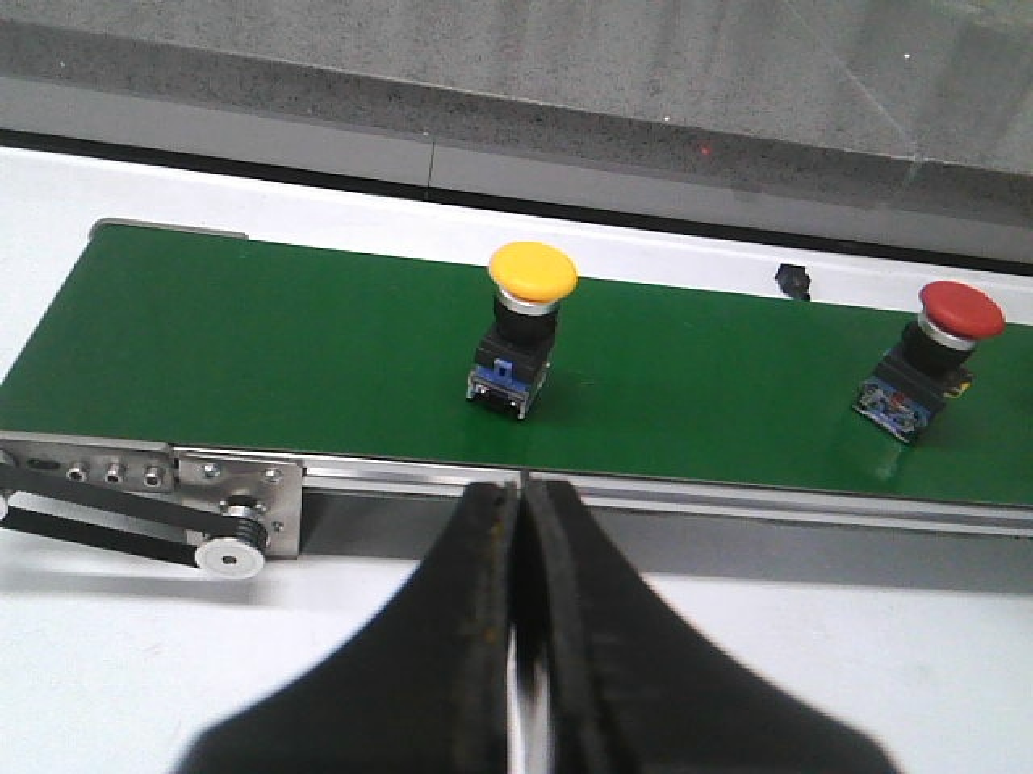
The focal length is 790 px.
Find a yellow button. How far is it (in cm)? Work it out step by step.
Location: (536, 273)
Edge pixels: (489, 272), (575, 272)
Apparent size = 575 - 489 = 86 px
Physical size: about 3.6 cm
Distance from the camera = focal length * physical size / apparent size = 790 * 3.6 / 86 = 33.1 cm
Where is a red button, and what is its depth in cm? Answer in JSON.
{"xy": [962, 310], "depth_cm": 37.1}
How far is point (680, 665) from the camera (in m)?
0.07
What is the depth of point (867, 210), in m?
0.65
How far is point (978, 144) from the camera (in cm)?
65.9
